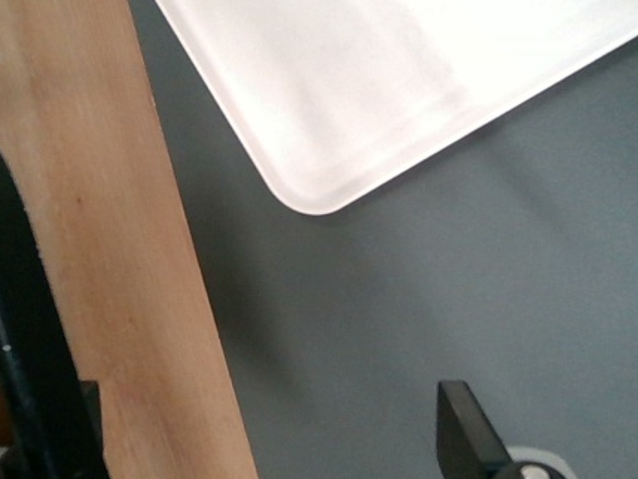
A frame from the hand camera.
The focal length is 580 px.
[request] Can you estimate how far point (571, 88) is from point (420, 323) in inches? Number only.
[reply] 6.5
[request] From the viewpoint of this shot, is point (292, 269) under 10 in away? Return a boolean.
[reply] False
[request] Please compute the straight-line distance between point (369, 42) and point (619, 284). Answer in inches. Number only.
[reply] 7.6
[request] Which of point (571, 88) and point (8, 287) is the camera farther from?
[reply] point (571, 88)
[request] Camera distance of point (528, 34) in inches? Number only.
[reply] 11.6
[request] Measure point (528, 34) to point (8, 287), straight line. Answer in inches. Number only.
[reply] 11.0
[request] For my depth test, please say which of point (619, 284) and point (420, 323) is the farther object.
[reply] point (420, 323)
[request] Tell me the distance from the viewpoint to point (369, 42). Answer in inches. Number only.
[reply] 12.7
